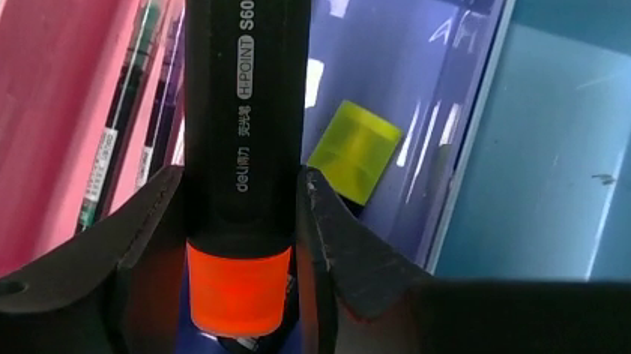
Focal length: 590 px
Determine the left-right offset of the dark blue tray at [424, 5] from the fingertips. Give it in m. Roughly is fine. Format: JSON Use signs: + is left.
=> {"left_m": -0.07}
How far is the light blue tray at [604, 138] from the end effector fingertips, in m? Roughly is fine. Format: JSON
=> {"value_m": 0.15}
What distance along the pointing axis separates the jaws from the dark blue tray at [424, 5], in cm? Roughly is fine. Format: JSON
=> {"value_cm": 10}
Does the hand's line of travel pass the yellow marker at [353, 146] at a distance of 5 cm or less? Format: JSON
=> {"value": false}
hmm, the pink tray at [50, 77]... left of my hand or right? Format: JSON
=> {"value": "left"}
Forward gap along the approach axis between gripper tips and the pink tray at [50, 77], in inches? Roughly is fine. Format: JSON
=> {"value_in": 3}
